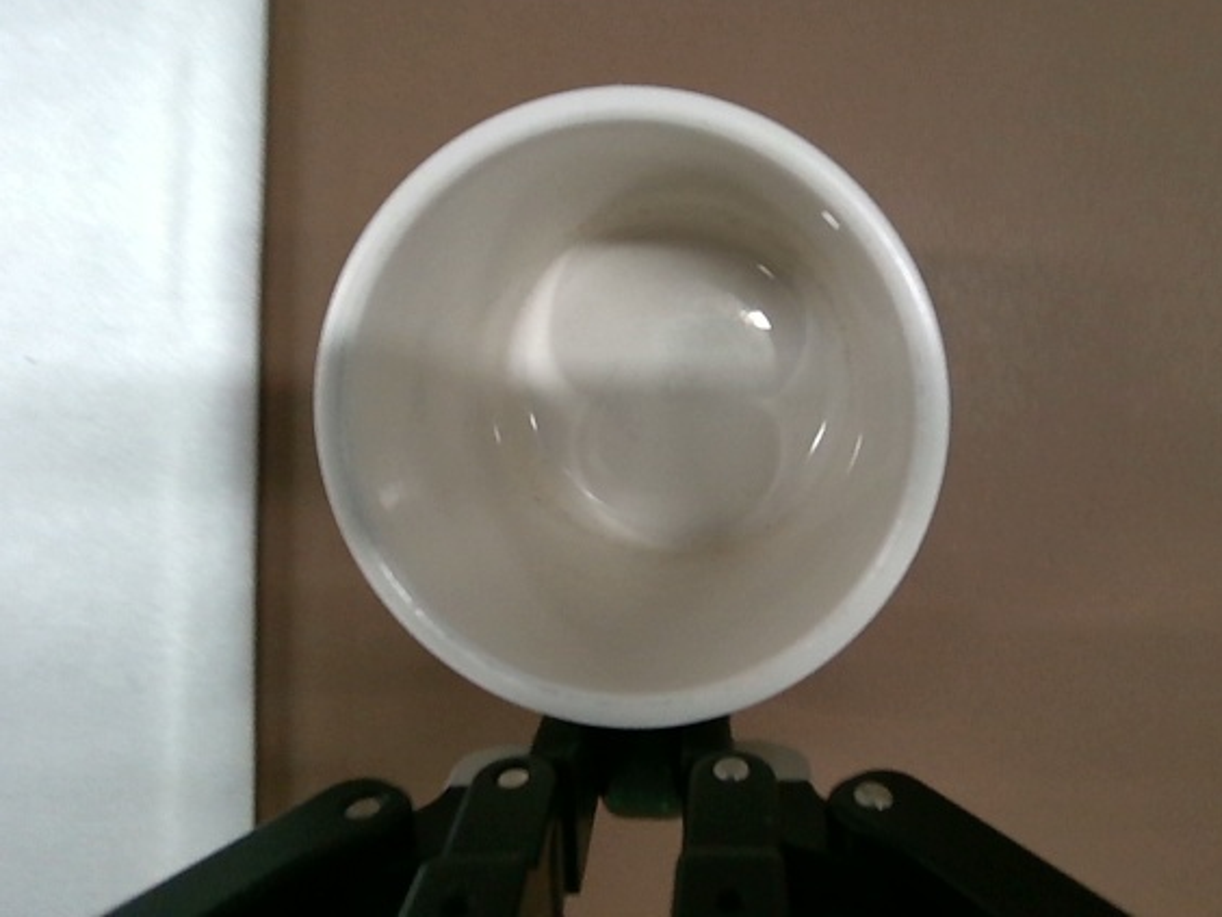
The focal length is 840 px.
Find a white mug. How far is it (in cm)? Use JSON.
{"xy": [633, 395], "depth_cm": 19.4}
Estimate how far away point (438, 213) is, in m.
0.126
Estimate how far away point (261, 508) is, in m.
0.224
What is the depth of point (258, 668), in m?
0.225
